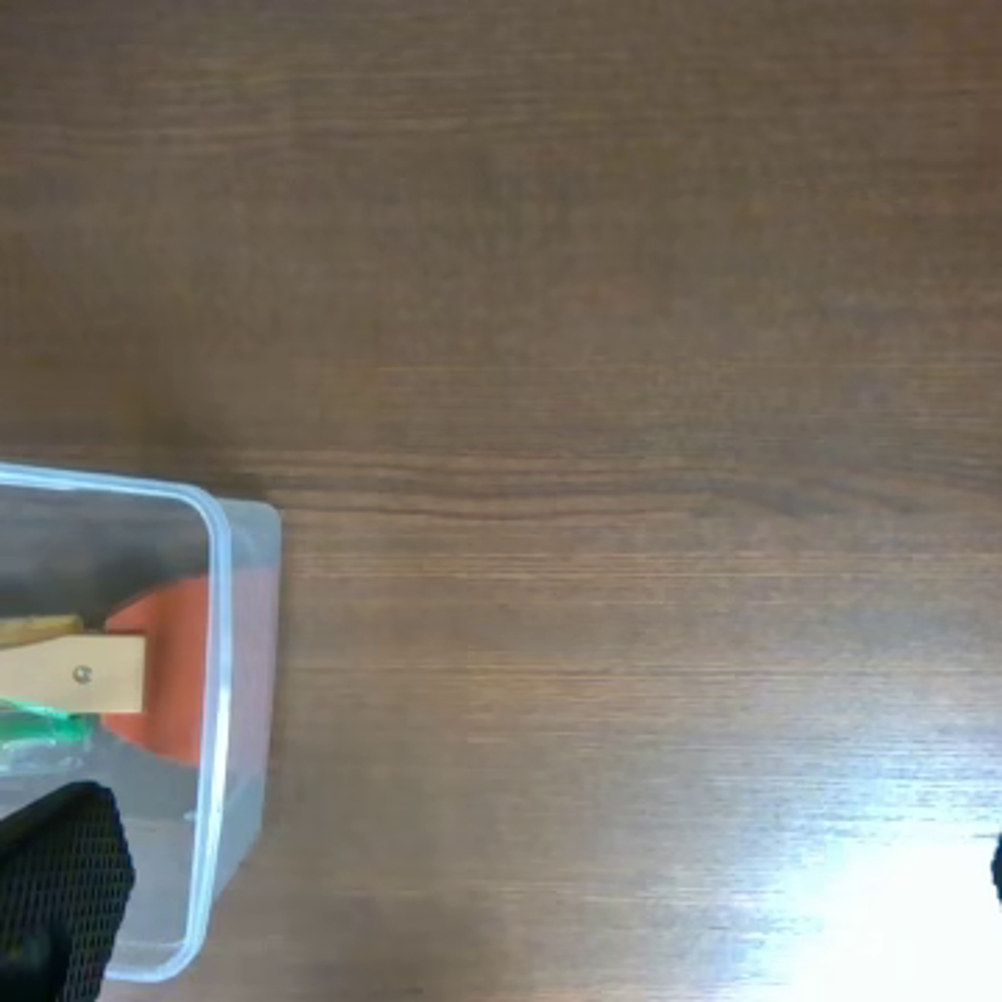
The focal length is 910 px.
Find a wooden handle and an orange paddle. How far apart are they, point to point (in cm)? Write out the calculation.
Wooden handle: at (70, 672), depth ≈ 38.6 cm
Orange paddle: at (171, 610), depth ≈ 39.9 cm
Difference across the image ≈ 4.5 cm
Depth difference = 39.9 - 38.6 = 1.3 cm
Straight-line distance = sqrt(difference across the image^2 + depth difference^2) = sqrt(4.5^2 + 1.3^2) = 4.7 cm
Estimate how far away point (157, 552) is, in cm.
42.3
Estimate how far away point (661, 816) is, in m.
0.422
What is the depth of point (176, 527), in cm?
42.2
